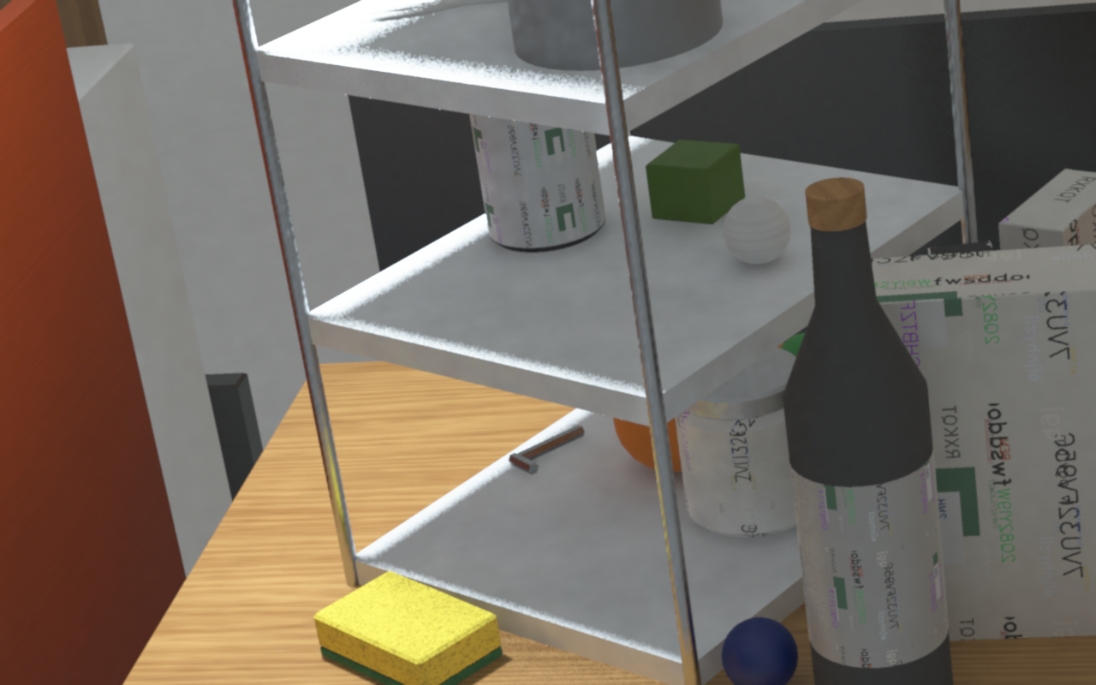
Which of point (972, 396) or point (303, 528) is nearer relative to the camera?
point (972, 396)

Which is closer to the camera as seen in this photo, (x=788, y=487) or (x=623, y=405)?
(x=623, y=405)

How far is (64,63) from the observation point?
6.127 ft

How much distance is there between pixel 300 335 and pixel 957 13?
43.7 centimetres

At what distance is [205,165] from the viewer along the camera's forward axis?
15.470 feet

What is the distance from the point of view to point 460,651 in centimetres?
148.9

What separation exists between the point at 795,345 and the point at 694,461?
0.230 metres

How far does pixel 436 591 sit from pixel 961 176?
408 millimetres

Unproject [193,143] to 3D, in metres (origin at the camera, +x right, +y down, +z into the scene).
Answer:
(-0.666, -0.374, 4.839)

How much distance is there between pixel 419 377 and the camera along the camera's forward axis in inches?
74.30

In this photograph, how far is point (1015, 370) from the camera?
1383 mm

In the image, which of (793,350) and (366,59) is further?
(793,350)

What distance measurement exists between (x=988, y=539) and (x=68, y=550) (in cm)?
71.3

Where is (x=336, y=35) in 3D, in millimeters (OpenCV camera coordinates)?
(-122, -177, 1481)

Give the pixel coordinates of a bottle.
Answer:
(863, 470)

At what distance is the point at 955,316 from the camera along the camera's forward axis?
4.513 ft

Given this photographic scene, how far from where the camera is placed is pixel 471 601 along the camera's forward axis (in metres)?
1.550

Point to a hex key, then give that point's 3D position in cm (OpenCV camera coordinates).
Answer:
(543, 449), at (-0.3, 7.1, 170.3)

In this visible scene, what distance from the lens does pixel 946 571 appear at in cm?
144.3
